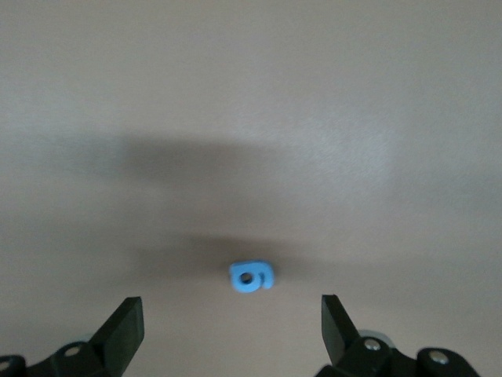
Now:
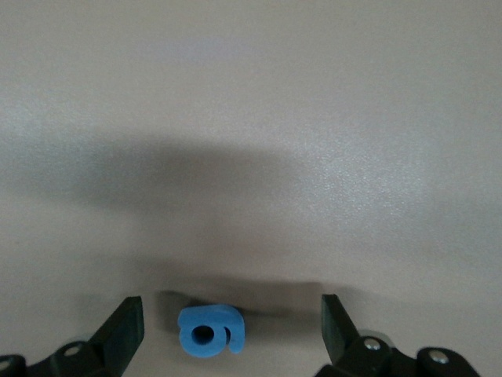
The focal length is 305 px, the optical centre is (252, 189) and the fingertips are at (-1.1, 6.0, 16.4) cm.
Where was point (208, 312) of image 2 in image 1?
[249, 264]
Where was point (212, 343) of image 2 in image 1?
[252, 283]
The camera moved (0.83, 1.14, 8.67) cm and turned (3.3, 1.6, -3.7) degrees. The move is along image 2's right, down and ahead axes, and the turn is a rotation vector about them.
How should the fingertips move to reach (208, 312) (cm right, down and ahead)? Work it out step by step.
In image 1: (249, 264)
Lens distortion: small
Corrected for the turn = (249, 264) rotated by (-3.3, -1.6, 3.7) degrees = (235, 282)
Shift in y = 282 - 312 = -30 px
Pixels from centre = 282 - 189 = 93 px
Depth = (focal length * move down - pixels from centre * move ahead) / shift = (305 * 1.14 - 93 * 8.67) / (-30) = (347.7 - 806.31) / (-30) = -458.61 / (-30) = 15.3 cm
Right of the camera = (x - centre x) * depth / focal length = (208 - 252) * 15.3 / 305 = -2.2 cm
Down from the camera = (y - centre y) * depth / focal length = (312 - 189) * 15.3 / 305 = 6.2 cm
From the fingertips = (right, down, depth) - fingertips = (-2.2, 6.2, 15.3) - (-1.1, 6.0, 16.4) = (-1.1, 0.2, -1.1) cm
Would closing now pinch that exact spot? yes
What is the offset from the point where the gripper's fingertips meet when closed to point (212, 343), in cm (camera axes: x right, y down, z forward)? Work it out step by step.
In image 1: (252, 283)
Lens distortion: small
Corrected for the turn = (252, 283) rotated by (-3.3, -1.6, 3.7) degrees = (237, 302)
Shift in y = 302 - 343 = -41 px
Pixels from centre = 302 - 189 = 113 px
Depth = (focal length * move down - pixels from centre * move ahead) / shift = (305 * 1.14 - 113 * 8.67) / (-41) = (347.7 - 979.71) / (-41) = -632.01 / (-41) = 15.4 cm
Right of the camera = (x - centre x) * depth / focal length = (212 - 252) * 15.4 / 305 = -2.0 cm
Down from the camera = (y - centre y) * depth / focal length = (343 - 189) * 15.4 / 305 = 7.8 cm
From the fingertips = (right, down, depth) - fingertips = (-2.0, 7.8, 15.4) - (-1.1, 6.0, 16.4) = (-0.9, 1.8, -1.0) cm
Would closing now pinch that exact spot? maybe
